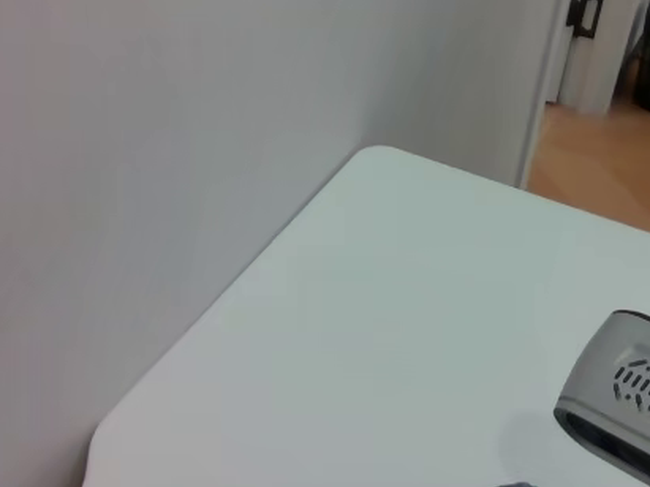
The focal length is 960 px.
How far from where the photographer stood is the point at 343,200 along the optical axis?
31.22 inches

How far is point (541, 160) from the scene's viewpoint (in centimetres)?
219.7

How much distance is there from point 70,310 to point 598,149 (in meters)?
1.905

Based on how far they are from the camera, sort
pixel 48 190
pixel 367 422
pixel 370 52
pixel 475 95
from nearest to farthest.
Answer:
1. pixel 48 190
2. pixel 367 422
3. pixel 370 52
4. pixel 475 95

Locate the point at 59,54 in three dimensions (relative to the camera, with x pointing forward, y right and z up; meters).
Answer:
(0.442, -0.120, 0.086)

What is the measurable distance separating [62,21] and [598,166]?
190.1 cm

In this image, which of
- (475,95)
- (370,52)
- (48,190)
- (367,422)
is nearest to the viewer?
(48,190)

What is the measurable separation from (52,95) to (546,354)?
38.1 cm

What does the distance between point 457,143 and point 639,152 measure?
1.219 meters

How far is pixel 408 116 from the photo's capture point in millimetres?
954

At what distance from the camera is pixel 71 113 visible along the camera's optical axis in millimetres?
466

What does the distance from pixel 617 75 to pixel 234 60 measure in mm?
1907

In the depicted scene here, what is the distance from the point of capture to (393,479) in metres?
0.579

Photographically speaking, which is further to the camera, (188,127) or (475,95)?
(475,95)

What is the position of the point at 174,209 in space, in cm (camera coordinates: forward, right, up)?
(59.0, -9.1, 2.1)

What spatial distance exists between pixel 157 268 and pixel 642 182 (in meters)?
1.760

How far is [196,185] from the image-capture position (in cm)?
60.5

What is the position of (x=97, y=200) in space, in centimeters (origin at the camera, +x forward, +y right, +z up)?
(51.2, -11.9, 2.3)

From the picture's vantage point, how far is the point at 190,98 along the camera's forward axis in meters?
0.559

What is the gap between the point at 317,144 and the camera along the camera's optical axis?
29.98 inches

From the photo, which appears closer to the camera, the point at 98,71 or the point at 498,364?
the point at 98,71

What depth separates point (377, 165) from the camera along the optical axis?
0.835m

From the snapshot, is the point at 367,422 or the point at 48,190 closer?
the point at 48,190
